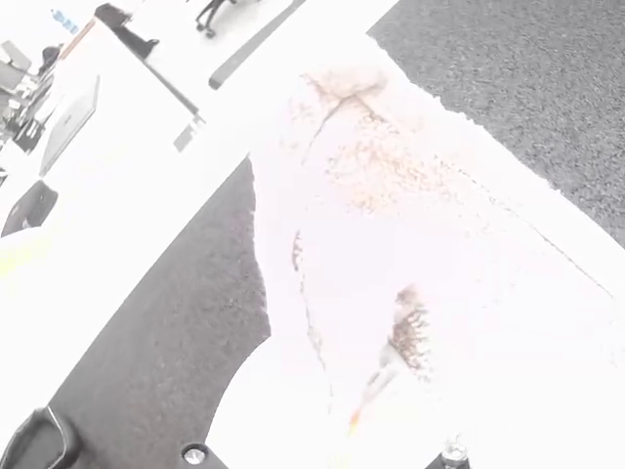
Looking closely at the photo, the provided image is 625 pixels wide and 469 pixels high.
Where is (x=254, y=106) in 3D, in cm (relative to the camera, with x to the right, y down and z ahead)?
(-6.0, -12.7, 48.3)

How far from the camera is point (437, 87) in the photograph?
331 mm

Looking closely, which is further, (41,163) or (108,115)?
(41,163)

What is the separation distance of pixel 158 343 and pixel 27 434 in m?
0.203

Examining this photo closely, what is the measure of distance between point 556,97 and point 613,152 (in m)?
0.056

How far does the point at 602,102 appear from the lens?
0.783 feet

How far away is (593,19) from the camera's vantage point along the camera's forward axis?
0.270 meters

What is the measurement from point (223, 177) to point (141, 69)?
2.391 ft

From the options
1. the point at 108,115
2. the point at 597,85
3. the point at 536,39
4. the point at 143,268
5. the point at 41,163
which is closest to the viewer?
the point at 597,85

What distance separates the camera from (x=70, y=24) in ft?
11.662

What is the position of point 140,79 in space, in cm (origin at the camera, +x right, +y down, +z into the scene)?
(-35.5, -32.6, 97.2)

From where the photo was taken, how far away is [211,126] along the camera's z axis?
52.3 cm

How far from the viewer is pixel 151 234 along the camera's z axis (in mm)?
480

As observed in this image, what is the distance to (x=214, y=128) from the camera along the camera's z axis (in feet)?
1.692

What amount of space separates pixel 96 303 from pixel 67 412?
11.7cm

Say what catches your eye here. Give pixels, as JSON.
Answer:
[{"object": "towel", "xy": [440, 244]}]

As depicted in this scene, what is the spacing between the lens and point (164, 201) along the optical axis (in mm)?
498

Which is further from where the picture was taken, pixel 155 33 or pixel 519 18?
pixel 155 33
